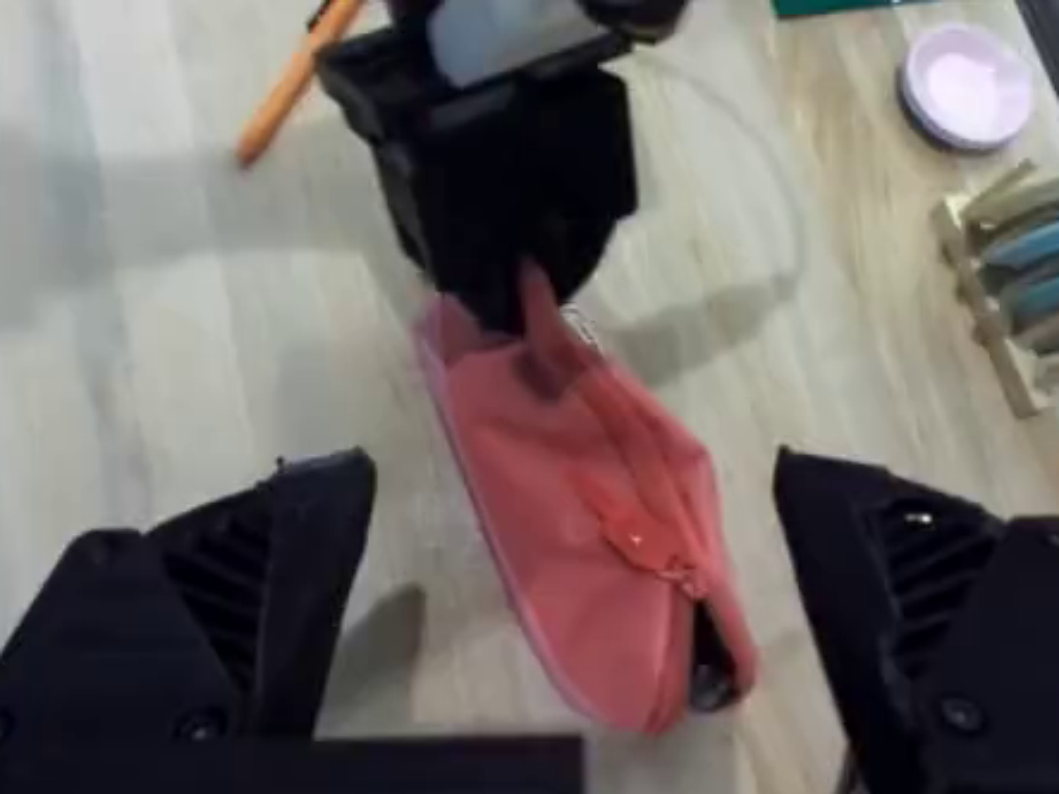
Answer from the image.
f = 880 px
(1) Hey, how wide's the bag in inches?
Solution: 4.0 inches.
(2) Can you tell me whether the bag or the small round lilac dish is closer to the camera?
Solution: The bag.
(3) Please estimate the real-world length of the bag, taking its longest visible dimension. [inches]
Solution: 7.0 inches.
